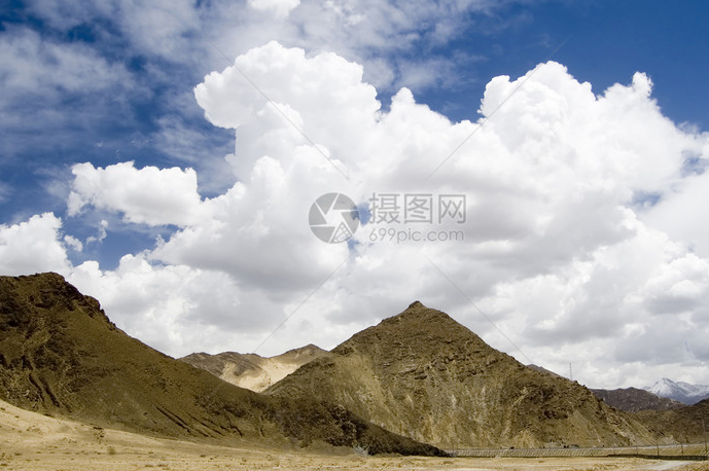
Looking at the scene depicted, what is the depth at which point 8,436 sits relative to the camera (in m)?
68.9

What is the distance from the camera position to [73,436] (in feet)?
247

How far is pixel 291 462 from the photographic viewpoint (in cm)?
7592

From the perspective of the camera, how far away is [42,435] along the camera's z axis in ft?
238

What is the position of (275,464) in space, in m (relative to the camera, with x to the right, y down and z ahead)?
(-8.58, 25.04, 68.90)

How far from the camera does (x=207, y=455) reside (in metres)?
79.3

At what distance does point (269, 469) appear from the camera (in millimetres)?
59266

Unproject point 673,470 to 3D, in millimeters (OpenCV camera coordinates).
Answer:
(30837, 22704, 58647)

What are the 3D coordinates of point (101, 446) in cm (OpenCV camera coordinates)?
(-2856, 2392, 7235)

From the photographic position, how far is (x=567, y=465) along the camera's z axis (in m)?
77.9

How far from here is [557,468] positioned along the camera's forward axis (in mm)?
71497

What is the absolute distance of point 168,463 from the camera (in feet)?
197

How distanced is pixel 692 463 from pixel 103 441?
233 ft
